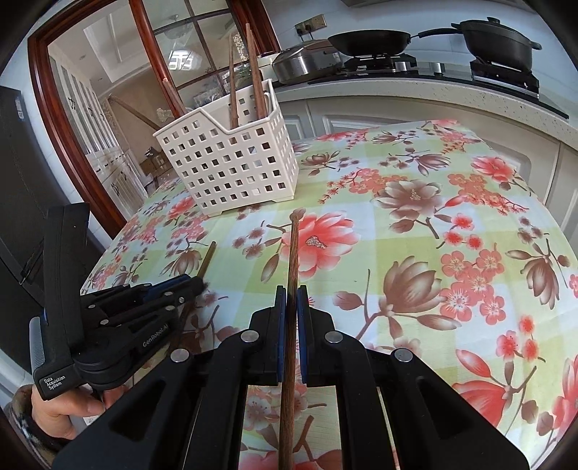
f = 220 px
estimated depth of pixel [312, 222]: 0.233 meters.
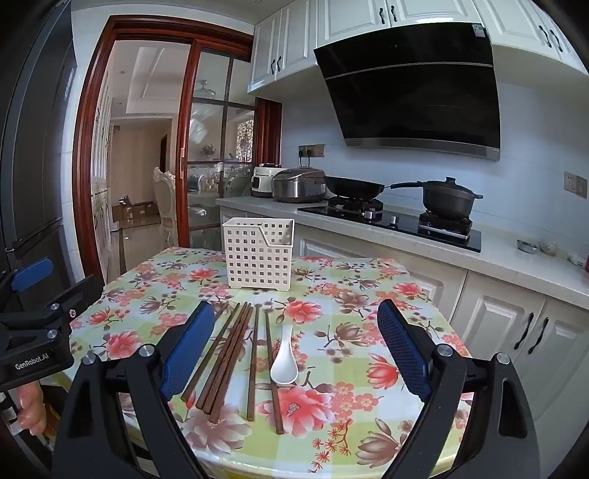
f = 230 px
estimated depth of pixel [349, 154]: 1.361 meters.
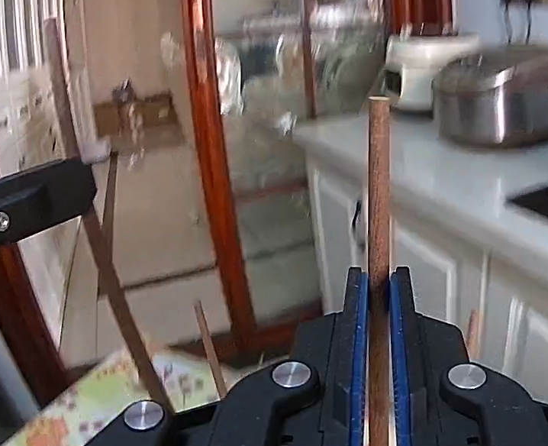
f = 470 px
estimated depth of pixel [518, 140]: 0.865 meters.
